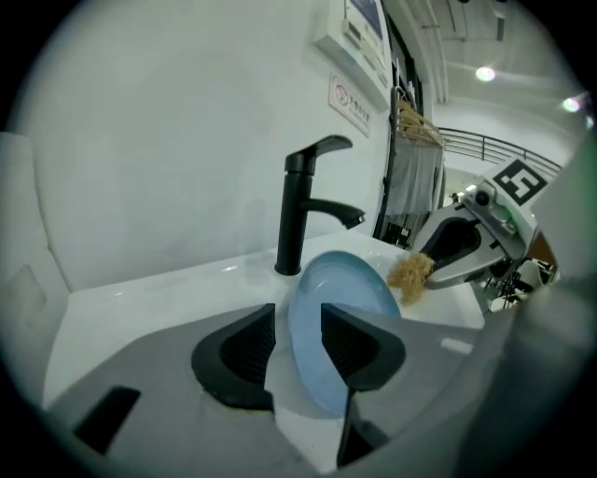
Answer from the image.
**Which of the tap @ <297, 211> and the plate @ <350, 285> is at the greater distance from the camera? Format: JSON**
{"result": "plate"}

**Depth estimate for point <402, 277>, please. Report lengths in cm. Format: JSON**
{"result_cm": 11.6}

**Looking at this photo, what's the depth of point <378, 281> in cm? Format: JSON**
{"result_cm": 24.3}

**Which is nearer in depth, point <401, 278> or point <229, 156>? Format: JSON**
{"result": "point <401, 278>"}

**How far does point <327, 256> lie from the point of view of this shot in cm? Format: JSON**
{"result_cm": 23.4}

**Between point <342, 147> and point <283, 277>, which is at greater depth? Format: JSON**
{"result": "point <283, 277>"}

